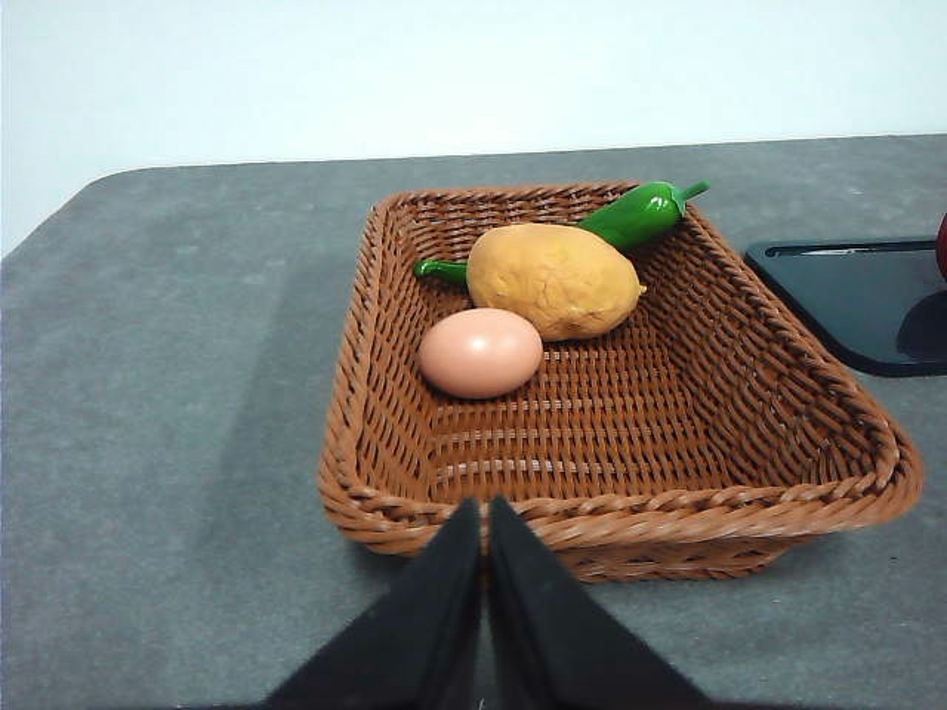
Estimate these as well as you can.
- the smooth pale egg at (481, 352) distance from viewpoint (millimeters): 312
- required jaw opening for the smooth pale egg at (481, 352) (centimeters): 6
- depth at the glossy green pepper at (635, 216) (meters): 0.39
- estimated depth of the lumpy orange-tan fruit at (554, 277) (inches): 13
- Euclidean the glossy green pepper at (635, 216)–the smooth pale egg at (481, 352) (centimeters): 14
